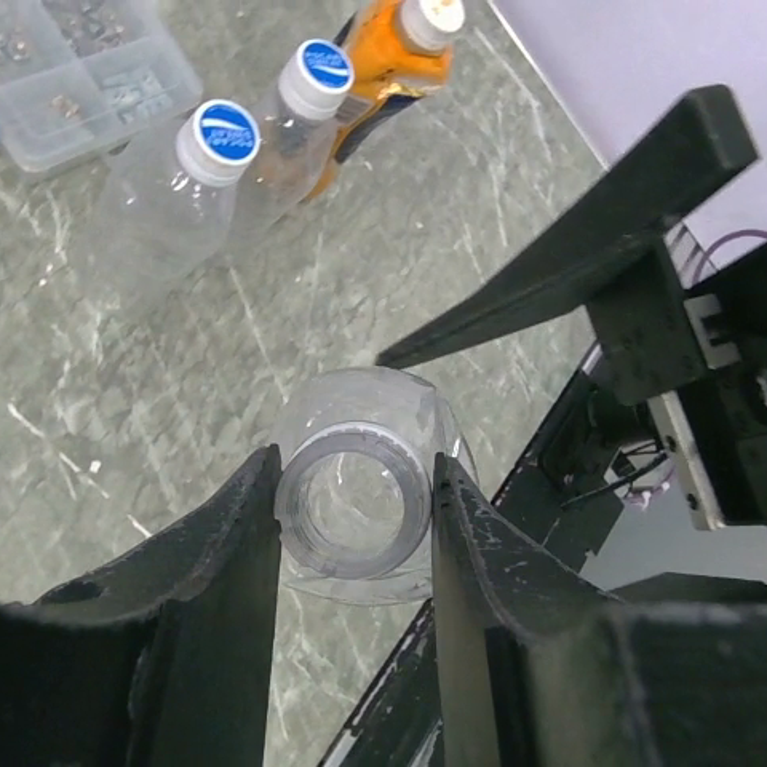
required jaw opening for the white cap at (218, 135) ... 3cm
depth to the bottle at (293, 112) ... 34cm
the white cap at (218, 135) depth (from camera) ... 29cm
